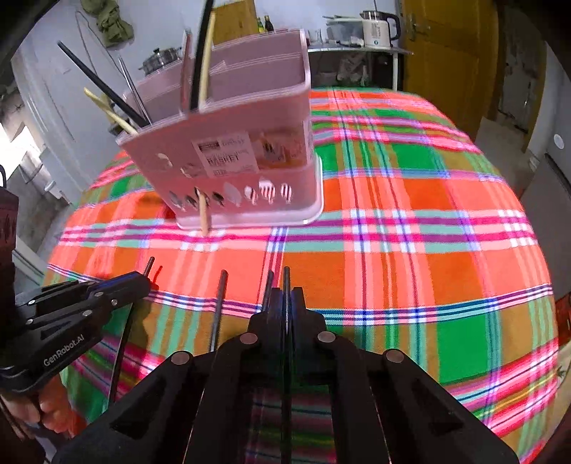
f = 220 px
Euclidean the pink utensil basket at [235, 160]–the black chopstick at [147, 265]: 129 millimeters
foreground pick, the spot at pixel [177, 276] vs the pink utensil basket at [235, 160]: The pink utensil basket at [235, 160]
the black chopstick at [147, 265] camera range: 177 millimeters
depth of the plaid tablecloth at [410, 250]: 144 millimeters
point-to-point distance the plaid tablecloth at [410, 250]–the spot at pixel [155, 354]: 212 millimeters
